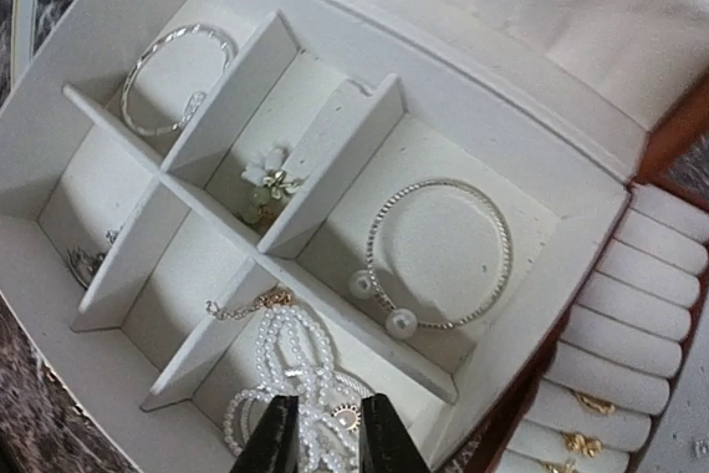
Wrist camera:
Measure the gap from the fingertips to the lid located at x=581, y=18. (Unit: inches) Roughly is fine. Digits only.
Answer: 5
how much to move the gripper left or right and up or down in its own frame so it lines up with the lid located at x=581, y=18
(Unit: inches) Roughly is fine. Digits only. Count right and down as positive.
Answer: (3, -4)
